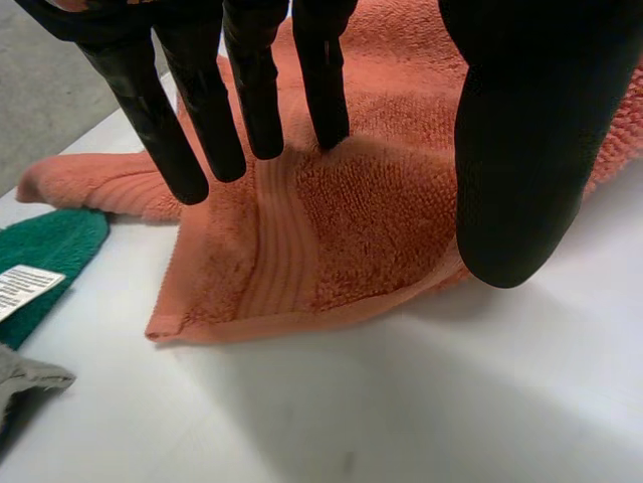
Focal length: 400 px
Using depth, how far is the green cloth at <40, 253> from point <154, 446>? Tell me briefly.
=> The green cloth at <40, 253> and point <154, 446> are 17.3 centimeters apart.
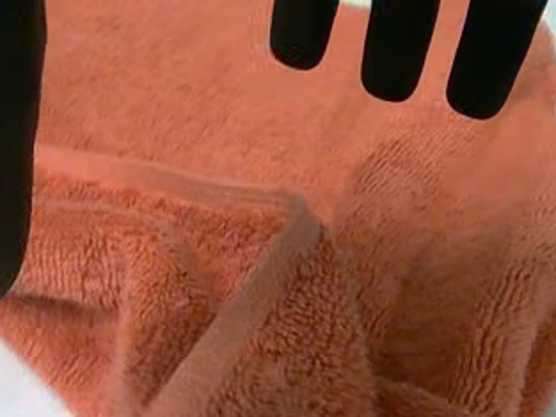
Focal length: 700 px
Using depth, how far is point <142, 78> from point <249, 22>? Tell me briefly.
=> Point <142, 78> and point <249, 22> are 8.3 centimeters apart.
